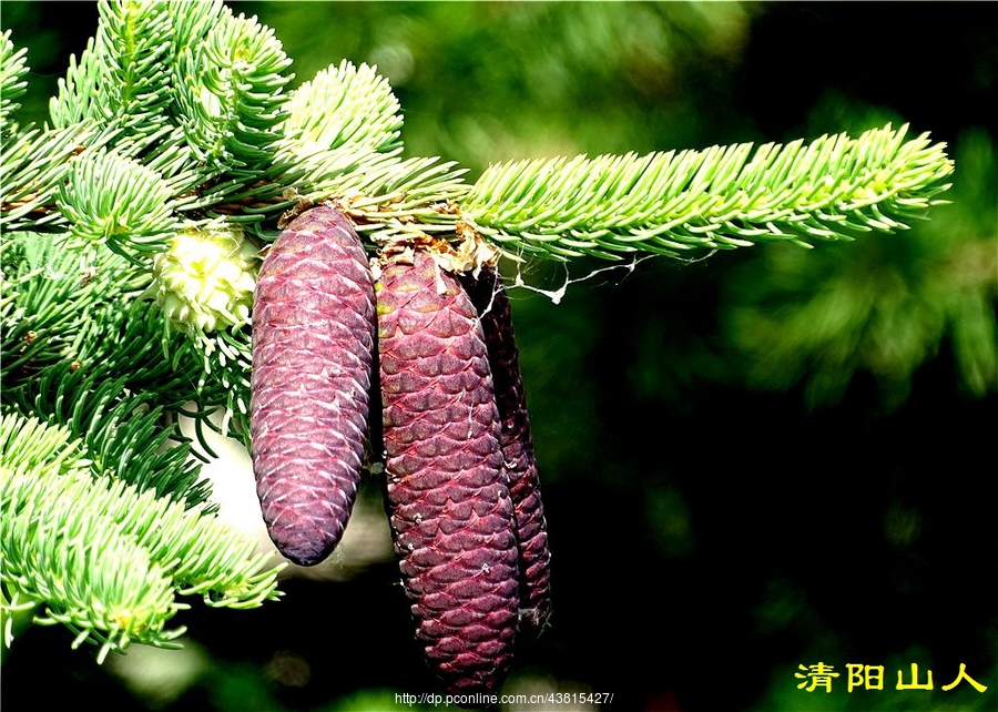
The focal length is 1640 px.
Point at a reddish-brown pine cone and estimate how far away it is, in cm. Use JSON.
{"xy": [447, 475], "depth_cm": 31.3}
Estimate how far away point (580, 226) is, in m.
0.325
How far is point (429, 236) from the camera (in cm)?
32.3
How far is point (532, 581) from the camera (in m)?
0.342
